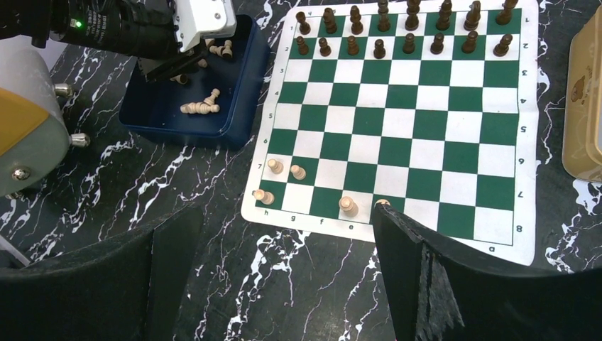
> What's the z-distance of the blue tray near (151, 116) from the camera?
Approx. 49.3 centimetres
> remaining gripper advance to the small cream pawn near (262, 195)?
Approx. 13.9 centimetres
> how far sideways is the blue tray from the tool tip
Left by 22.9 centimetres
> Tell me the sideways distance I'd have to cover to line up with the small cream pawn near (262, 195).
Left by 3.8 centimetres
